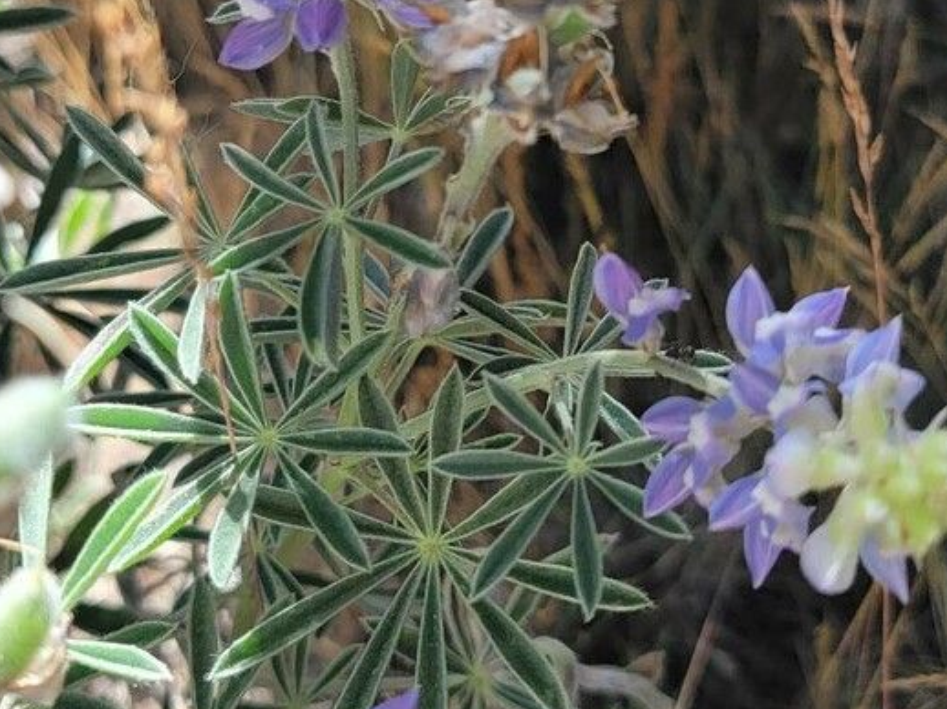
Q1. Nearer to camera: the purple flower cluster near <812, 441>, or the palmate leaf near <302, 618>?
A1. The purple flower cluster is nearer.

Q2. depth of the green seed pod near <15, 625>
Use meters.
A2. Roughly 0.23 m from the viewpoint.

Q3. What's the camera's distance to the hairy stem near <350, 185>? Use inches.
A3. Estimated at 12 in.

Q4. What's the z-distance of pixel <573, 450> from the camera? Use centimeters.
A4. It's 30 cm away.

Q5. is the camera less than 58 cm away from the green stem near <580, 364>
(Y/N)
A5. Y

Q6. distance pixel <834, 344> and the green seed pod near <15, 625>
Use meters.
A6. Best guess: 0.10 m.

